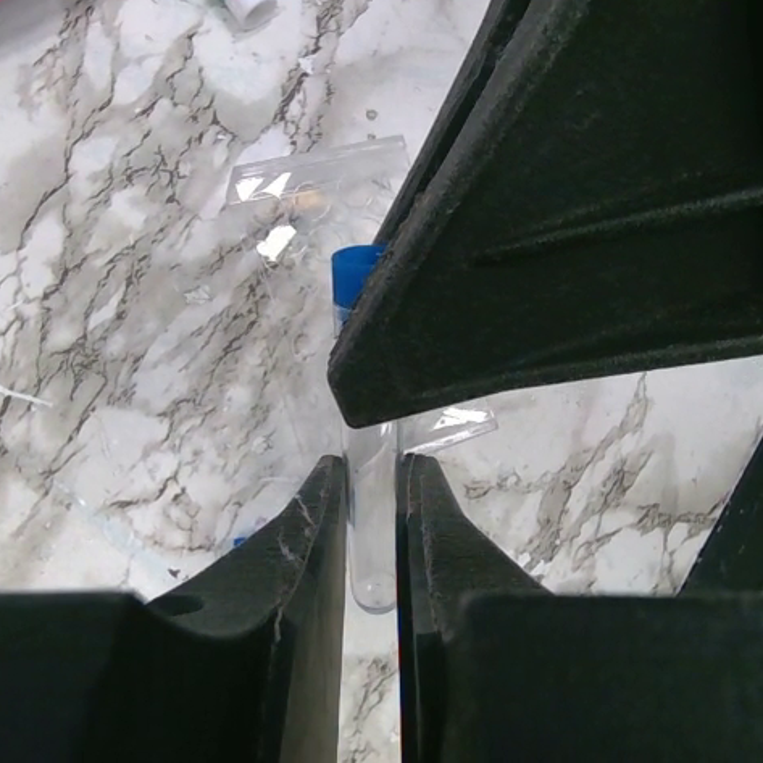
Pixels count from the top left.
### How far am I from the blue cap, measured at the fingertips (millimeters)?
47

